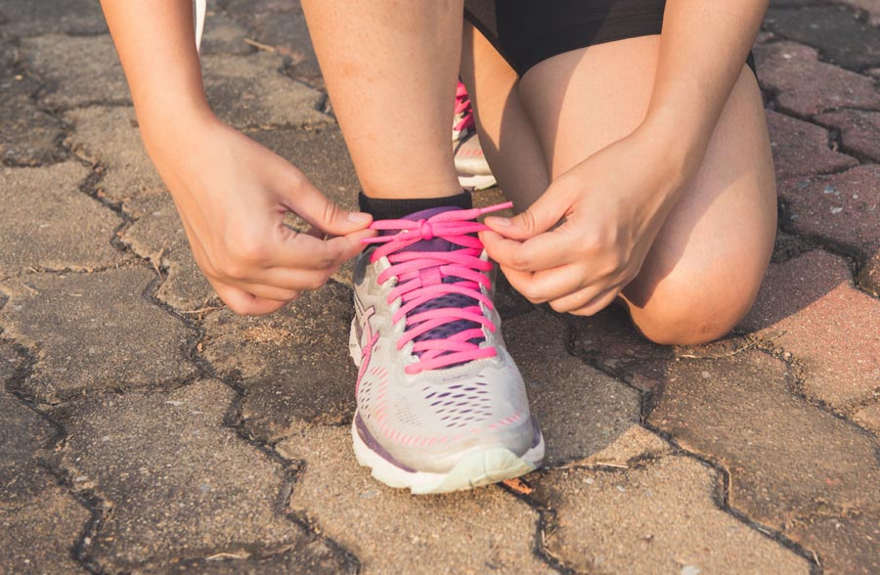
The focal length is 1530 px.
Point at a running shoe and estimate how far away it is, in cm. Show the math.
Position in the image: (435, 360)
Edges: (414, 213), (457, 489)
Span in pixels = √((457 − 414)² + (489 − 213)²) = 279 px
Physical span ≈ 16.2 cm
Distance from the camera = focal length × physical span ÷ span in pixels = 1530 × 16.2 ÷ 279 = 88.8 cm
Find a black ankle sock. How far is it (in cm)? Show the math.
Position in the image: (410, 204)
Edges: (360, 208), (472, 200)
Span in pixels = √((472 − 360)² + (208 − 200)²) = 112 px
Physical span ≈ 6.8 cm
Distance from the camera = focal length × physical span ÷ span in pixels = 1530 × 6.8 ÷ 112 = 92.9 cm
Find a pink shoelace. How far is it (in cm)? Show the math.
Position in the image: (432, 285)
Edges: (430, 218), (448, 365)
Span in pixels = √((448 − 430)² + (365 − 218)²) = 148 px
Physical span ≈ 8.8 cm
Distance from the camera = focal length × physical span ÷ span in pixels = 1530 × 8.8 ÷ 148 = 91.0 cm
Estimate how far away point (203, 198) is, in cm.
86.0
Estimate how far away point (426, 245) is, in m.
0.913
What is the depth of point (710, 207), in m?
0.981
